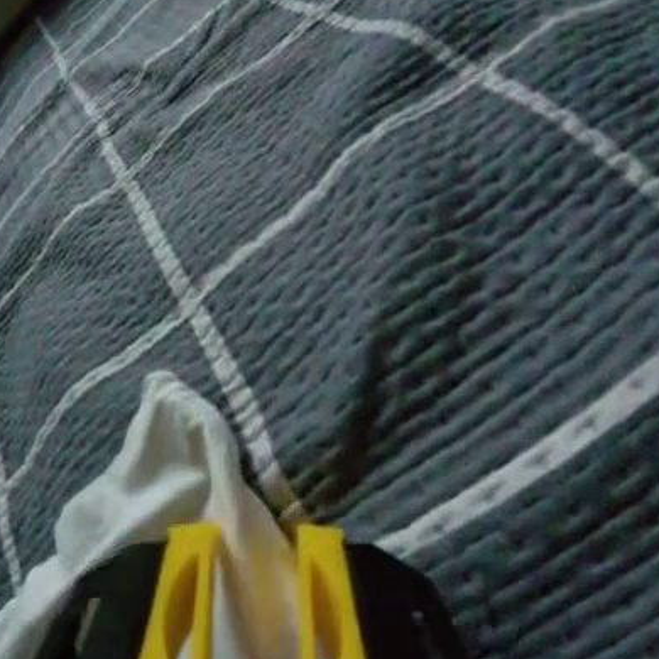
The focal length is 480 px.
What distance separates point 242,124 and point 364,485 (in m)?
0.247

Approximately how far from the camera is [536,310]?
16.8 cm

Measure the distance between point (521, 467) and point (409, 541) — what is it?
0.045 m

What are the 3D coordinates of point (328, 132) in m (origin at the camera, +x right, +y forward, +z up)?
(0.002, 0.259, 0.107)

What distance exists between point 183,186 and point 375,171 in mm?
137

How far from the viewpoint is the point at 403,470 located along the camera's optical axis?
16.0 cm

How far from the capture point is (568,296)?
0.165 meters

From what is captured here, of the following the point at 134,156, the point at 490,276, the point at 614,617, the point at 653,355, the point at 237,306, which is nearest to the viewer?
the point at 614,617

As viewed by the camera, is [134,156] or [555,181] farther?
[134,156]

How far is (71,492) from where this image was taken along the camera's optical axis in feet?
0.725

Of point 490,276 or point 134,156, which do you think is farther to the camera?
point 134,156

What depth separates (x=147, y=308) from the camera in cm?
26.5

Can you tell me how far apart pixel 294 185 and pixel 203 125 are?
4.82 inches

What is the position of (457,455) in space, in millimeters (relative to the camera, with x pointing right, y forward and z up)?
(44, 156, -40)

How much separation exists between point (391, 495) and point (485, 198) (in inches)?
4.95

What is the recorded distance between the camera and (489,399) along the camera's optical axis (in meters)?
0.161

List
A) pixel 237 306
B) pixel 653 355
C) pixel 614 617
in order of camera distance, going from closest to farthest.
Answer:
pixel 614 617
pixel 653 355
pixel 237 306

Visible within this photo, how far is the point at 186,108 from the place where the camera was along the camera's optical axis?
35.0cm

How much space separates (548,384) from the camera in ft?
0.506

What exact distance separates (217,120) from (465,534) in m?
0.301

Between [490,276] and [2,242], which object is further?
[2,242]

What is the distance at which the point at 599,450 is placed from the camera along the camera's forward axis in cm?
13.7

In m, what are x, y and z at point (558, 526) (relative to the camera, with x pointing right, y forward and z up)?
(0.073, 0.131, -0.054)
